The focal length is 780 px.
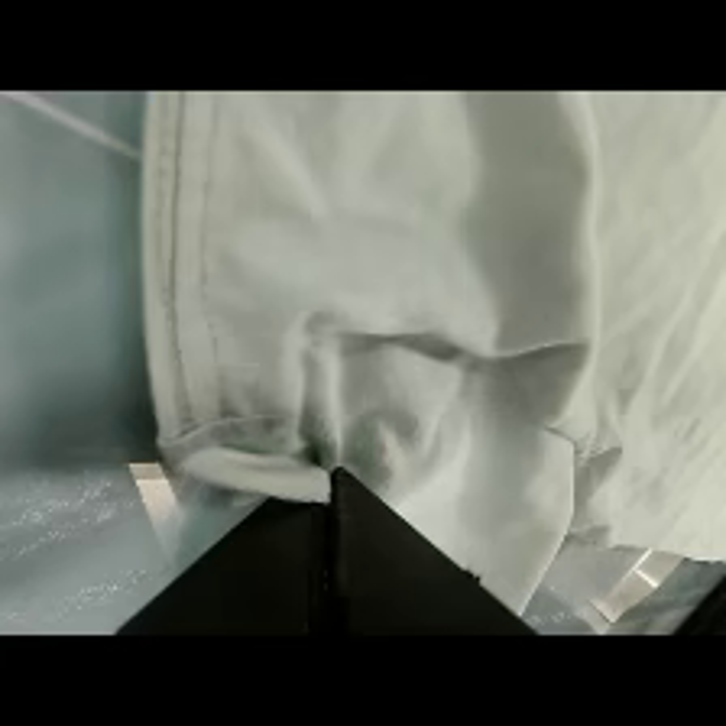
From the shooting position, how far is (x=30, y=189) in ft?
0.327

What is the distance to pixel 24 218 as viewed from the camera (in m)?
0.101

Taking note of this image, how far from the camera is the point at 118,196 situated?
106mm

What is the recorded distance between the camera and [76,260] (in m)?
0.108

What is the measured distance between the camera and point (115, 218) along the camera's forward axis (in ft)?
0.354

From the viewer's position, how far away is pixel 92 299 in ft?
0.370

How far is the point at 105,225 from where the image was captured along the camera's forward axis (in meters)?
0.108

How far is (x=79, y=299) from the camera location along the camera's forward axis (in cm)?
11.2
